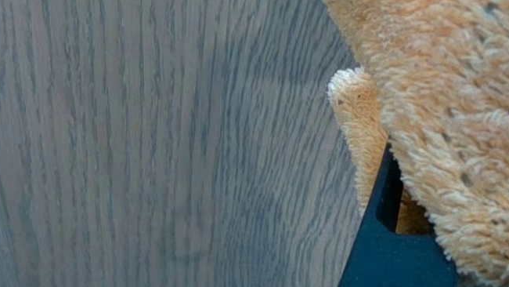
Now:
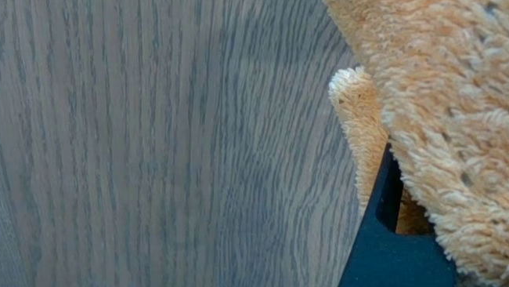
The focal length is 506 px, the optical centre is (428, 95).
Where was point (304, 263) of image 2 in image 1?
out of view
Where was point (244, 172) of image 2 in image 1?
[246, 204]
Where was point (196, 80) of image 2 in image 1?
[198, 113]
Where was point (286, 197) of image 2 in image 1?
[289, 229]
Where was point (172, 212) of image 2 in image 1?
[173, 242]
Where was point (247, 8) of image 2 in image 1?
[250, 42]
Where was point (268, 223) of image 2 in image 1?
[270, 254]
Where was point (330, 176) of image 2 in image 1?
[334, 208]
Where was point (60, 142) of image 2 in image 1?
[60, 172]
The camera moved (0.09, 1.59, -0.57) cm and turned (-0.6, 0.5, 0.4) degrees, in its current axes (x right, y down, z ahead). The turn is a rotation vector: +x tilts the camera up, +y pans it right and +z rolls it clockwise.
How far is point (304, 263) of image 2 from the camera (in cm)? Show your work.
Same point in image 1: out of view, so can't triangulate
Depth by eye ≈ 34.6 cm
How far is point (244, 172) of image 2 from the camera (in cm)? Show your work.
Same point in image 1: (246, 204)
Lens distortion: small
With the camera's turn undone = (246, 204) rotated by (0.6, -0.5, -0.4) degrees = (242, 200)
Parallax in y = 200 − 172 = 28 px
Pixels from centre = 200 − 95 = 105 px
Depth = (focal length × move down − pixels from centre × move ahead) ÷ parallax = (506 × 1.59 − 105 × (-0.57)) ÷ 28 = (804.54 − (-59.85)) ÷ 28 = 864.39 ÷ 28 = 30.9 cm
